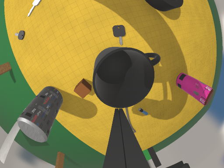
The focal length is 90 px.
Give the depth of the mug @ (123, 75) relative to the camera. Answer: Depth: 8.0 inches.
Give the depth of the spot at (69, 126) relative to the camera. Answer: Depth: 9.8 inches.
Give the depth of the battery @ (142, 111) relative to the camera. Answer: Depth: 10.1 inches.
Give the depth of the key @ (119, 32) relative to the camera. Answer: Depth: 6.4 inches.
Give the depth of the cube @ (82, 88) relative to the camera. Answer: Depth: 6.9 inches.
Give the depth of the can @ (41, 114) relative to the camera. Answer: Depth: 4.3 inches.
